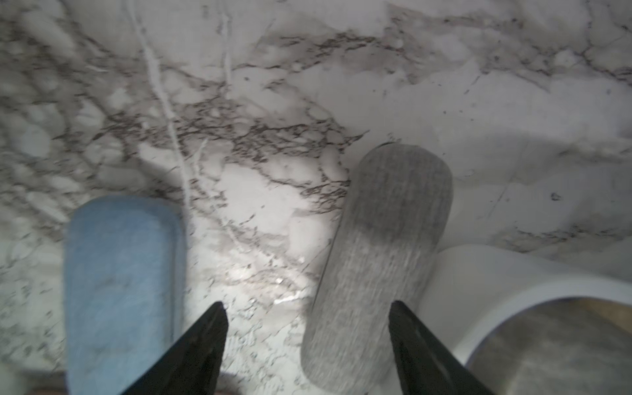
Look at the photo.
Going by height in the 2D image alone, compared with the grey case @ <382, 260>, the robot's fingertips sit lower.
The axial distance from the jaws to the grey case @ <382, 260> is 4 centimetres.
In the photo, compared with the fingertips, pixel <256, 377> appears lower.
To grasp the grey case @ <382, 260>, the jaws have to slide right.
